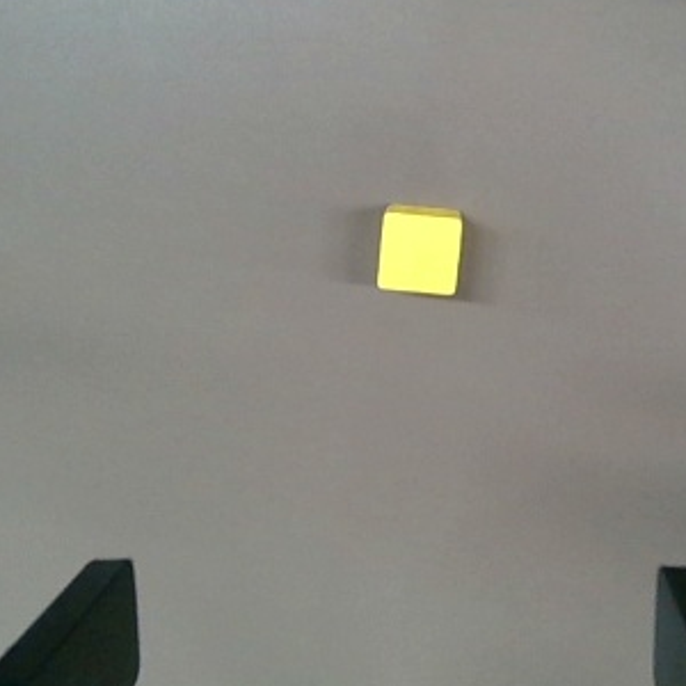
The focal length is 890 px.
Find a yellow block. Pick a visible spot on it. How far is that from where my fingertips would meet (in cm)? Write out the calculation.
Where the fingertips would meet: at (404, 588), depth ~ 16.4 cm
Yellow block: at (419, 234), depth ~ 55.4 cm
Forward = object depth - fingertip depth = 55.4 - 16.4 = 39.0 cm
Right of the fingertips ~ -1.6 cm
Down from the fingertips ~ -8.0 cm
Total distance = sqrt(forward**2 + right**2 + down**2) = sqrt(39.0**2 + (-1.6)**2 + (-8.0)**2) = 39.8 cm
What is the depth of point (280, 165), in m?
0.597
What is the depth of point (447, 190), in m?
0.599
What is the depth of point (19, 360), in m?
0.622
